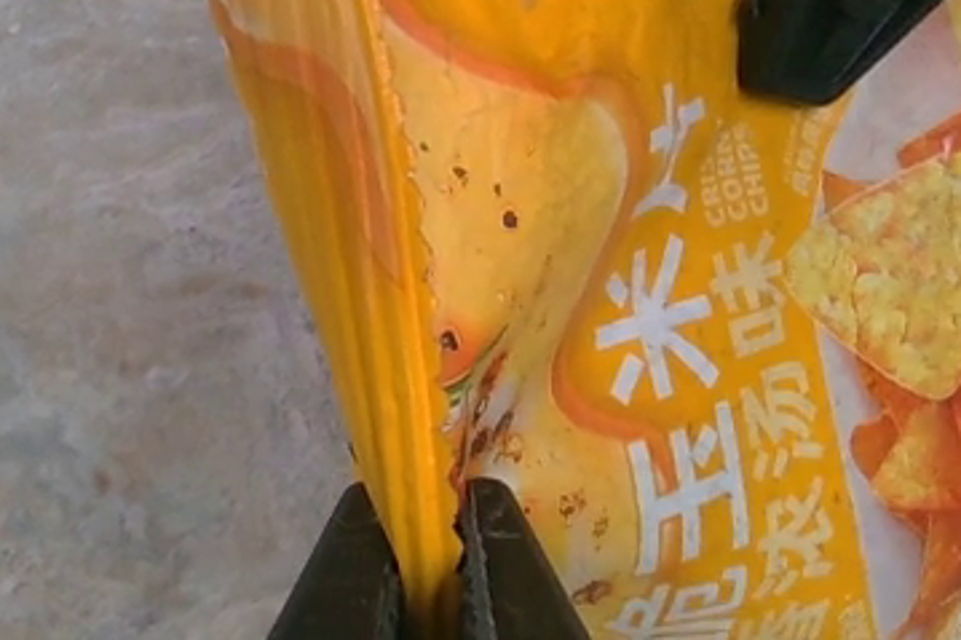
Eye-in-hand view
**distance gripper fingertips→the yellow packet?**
1.8 inches

